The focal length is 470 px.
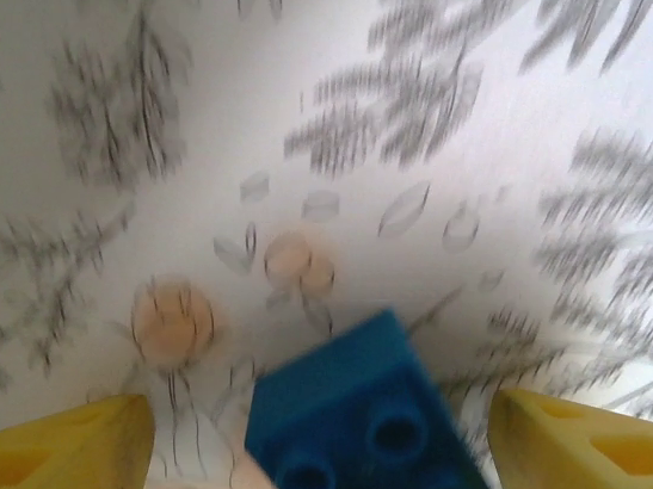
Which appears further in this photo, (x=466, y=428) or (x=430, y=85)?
(x=466, y=428)

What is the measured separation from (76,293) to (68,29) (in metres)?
0.047

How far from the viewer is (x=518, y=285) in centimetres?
9.0

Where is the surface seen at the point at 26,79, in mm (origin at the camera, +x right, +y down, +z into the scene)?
(-50, -28, 75)

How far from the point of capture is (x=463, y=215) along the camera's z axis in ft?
0.279

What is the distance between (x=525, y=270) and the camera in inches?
3.49

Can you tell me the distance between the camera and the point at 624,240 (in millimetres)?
88

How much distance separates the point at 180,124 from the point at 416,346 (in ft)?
0.199

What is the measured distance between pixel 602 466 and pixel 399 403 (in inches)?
1.11

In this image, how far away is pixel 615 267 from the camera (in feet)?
0.293

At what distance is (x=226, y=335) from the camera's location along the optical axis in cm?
9.0

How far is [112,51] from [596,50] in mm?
80

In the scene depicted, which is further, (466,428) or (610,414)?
(466,428)

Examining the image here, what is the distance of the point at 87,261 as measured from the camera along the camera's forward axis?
85 millimetres

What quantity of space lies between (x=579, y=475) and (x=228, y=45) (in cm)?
8.3

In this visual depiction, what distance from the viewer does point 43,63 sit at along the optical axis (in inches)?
2.94

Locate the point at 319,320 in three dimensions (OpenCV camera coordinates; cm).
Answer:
(-0.1, 1.5, 9.0)

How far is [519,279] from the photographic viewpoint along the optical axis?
0.089 meters

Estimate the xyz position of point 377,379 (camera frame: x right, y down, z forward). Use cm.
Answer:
(0.8, 2.2, 7.5)

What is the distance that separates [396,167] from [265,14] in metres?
0.033
